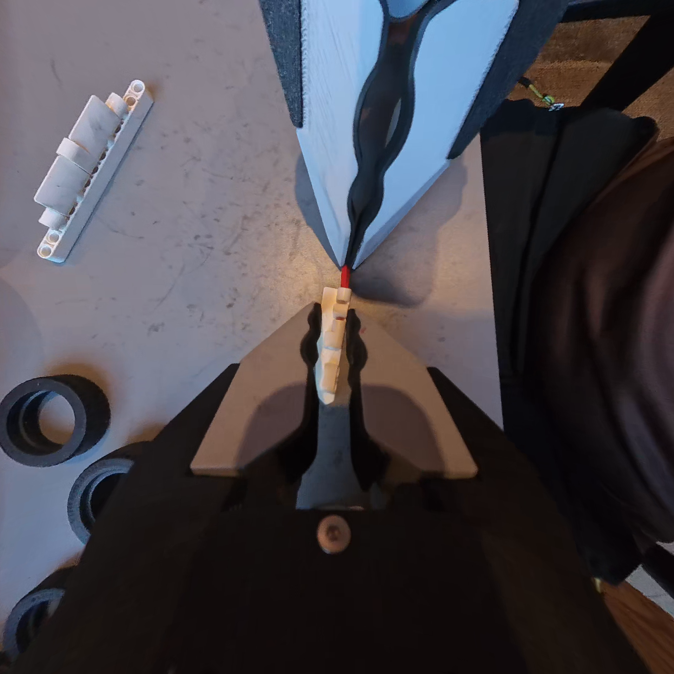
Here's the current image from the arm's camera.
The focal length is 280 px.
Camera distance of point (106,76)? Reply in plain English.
The estimated depth of point (106,76) from the camera is 15.3 cm.
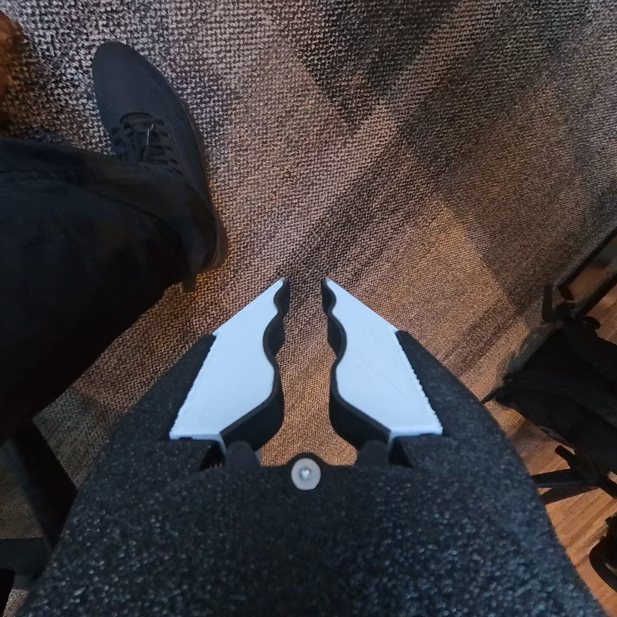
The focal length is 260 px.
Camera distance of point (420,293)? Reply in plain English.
The estimated depth of point (420,293) from the camera is 65.2 cm.
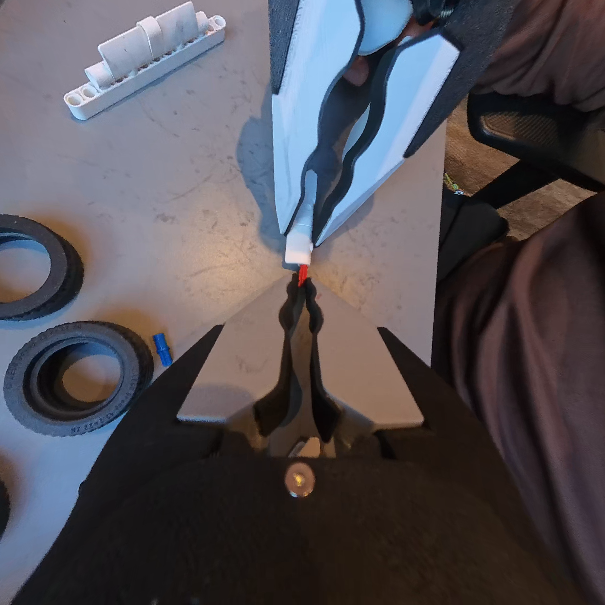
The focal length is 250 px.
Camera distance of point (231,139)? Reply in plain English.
The estimated depth of point (231,139) from the camera is 15.2 cm.
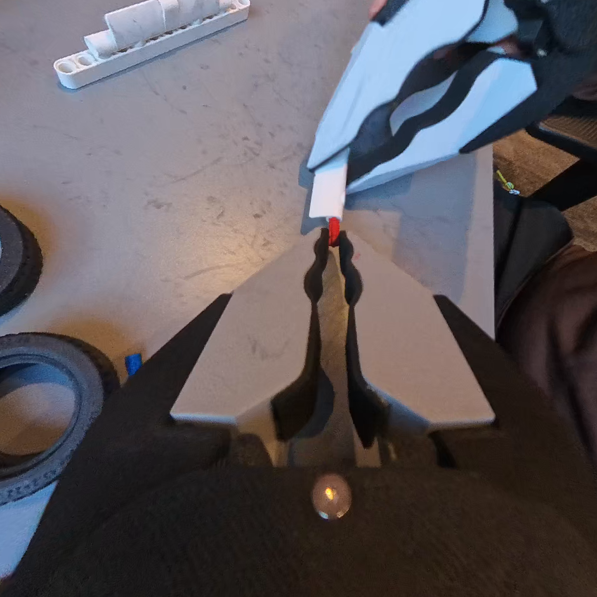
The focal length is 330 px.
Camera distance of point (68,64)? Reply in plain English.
The estimated depth of point (68,64) from the camera is 13.7 cm.
